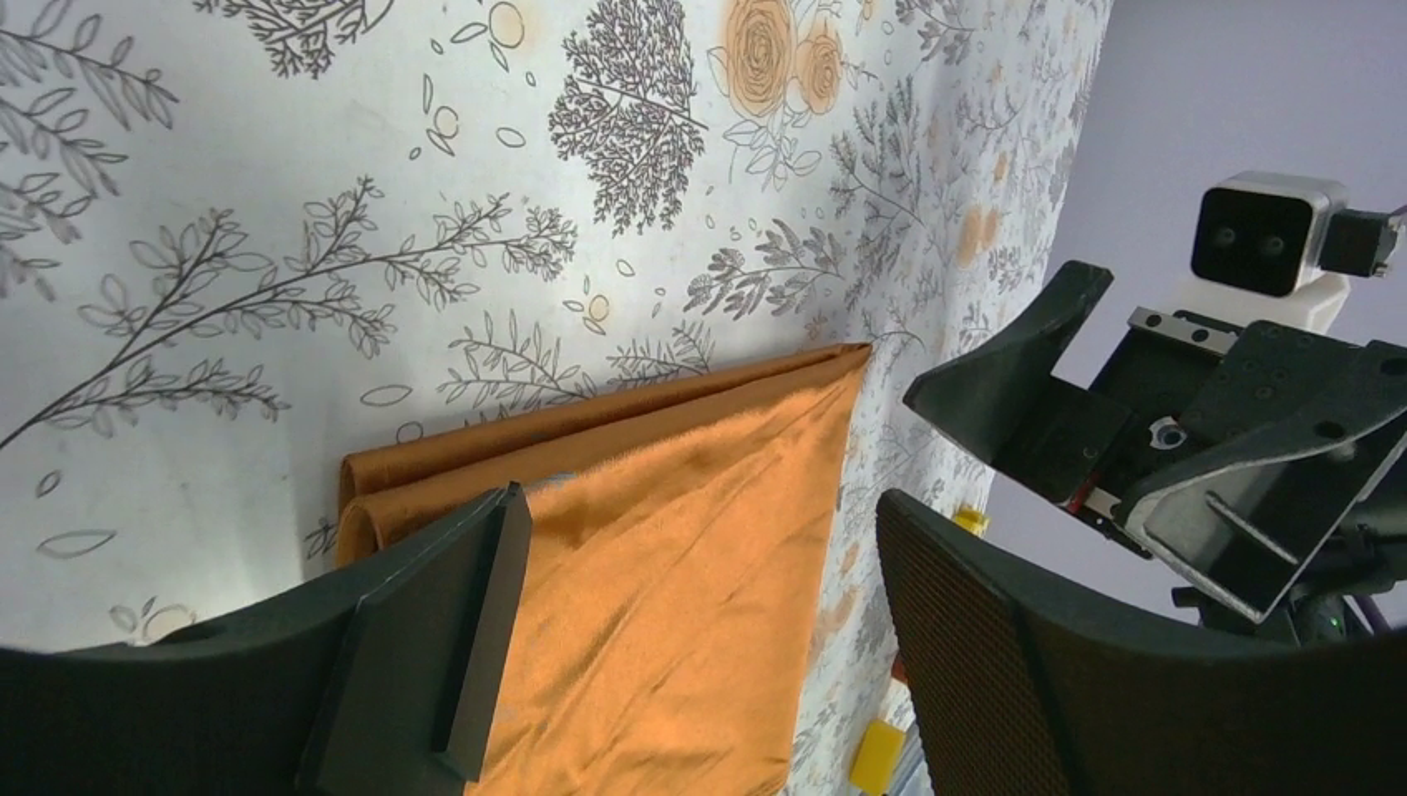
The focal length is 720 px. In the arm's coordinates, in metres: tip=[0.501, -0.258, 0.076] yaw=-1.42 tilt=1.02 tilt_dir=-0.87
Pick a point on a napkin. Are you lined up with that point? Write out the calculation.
Napkin: pixel (664, 614)
Where the gripper would land if lowered straight down: (516, 427)
Offset right in the picture ≈ 0.057 m
Offset up in the picture ≈ -0.098 m
Picture right, in the arm's axes = (cos(yaw), sin(yaw)) = (cos(-1.42), sin(-1.42)) = (0.150, -0.989)
Picture up, in the arm's axes = (-sin(yaw), cos(yaw)) = (0.989, 0.150)
Move = offset right × picture right + offset up × picture up = 0.057 × (0.150, -0.989) + (-0.098) × (0.989, 0.150) = (-0.088, -0.071) m
Target = tip + move = (0.501, -0.258) + (-0.088, -0.071) = (0.413, -0.329) m
Length of the move = √((-0.088)² + (-0.071)²) = 0.113 m
Lined up (within 0.02 m)? 0.113 ≥ 0.02, so no
